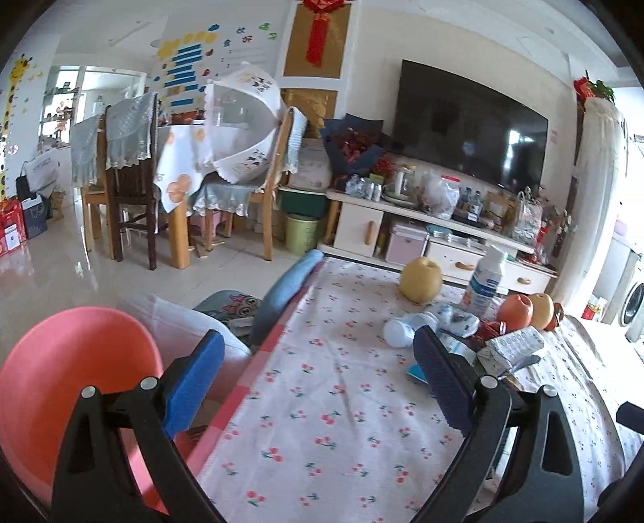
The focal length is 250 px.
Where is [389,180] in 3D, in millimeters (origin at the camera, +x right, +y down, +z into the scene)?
(424, -494, 1383)

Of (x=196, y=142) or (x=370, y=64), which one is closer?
(x=196, y=142)

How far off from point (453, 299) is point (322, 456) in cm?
39.3

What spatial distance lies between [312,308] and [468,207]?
4.893 feet

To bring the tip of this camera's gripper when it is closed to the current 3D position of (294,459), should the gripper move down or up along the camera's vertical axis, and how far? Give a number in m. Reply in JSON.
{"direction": "down", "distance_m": 0.124}

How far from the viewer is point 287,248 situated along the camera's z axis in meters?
1.639

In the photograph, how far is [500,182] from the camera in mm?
1295

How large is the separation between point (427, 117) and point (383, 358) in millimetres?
1564

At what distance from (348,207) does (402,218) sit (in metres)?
0.328

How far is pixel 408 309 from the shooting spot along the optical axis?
38.5 centimetres

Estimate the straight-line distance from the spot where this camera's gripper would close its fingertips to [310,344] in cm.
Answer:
16.7

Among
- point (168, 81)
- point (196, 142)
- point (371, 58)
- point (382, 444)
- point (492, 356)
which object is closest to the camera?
point (382, 444)

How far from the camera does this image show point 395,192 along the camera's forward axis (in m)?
1.312

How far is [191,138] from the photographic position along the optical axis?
0.958 metres

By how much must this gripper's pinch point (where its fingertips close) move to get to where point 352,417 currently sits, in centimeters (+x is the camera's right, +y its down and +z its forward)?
(3.3, 11.1, 6.8)

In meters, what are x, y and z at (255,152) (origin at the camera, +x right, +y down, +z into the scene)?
(-0.307, -0.541, 1.101)

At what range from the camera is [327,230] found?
148.3 centimetres

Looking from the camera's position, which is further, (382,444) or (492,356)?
(492,356)

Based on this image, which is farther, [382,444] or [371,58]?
[371,58]

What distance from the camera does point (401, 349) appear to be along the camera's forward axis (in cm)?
29.4

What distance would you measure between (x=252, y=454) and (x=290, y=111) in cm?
131.6

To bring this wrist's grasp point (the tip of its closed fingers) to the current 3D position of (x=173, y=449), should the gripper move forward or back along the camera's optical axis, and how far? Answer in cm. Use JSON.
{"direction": "back", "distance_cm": 9.1}

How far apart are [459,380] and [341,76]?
5.870ft

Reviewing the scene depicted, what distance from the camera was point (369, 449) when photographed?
0.545ft

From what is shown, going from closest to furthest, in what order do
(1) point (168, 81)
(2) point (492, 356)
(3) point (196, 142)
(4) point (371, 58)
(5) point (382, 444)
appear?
(5) point (382, 444) < (2) point (492, 356) < (3) point (196, 142) < (4) point (371, 58) < (1) point (168, 81)

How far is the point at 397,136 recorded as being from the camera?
53.76 inches

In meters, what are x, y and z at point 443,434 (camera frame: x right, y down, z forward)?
(0.124, 0.170, 0.178)
